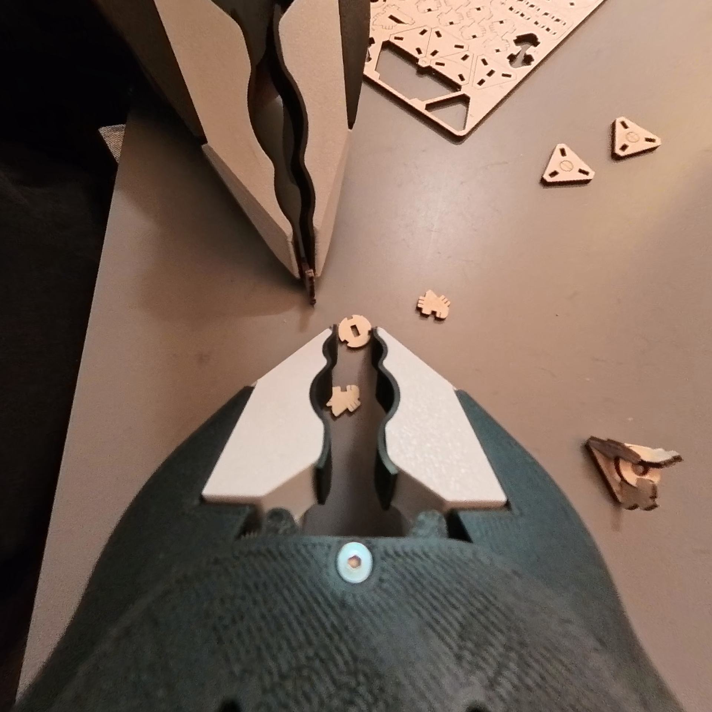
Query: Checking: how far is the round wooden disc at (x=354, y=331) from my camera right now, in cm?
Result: 15.8 centimeters
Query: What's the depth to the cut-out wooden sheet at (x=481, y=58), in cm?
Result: 19.6 centimeters
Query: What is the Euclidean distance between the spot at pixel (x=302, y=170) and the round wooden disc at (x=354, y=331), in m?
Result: 0.076 meters
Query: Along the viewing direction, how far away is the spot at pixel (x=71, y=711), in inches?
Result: 1.4 inches
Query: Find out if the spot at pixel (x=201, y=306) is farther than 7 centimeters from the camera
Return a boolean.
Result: true
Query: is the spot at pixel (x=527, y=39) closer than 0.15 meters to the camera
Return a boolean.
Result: false
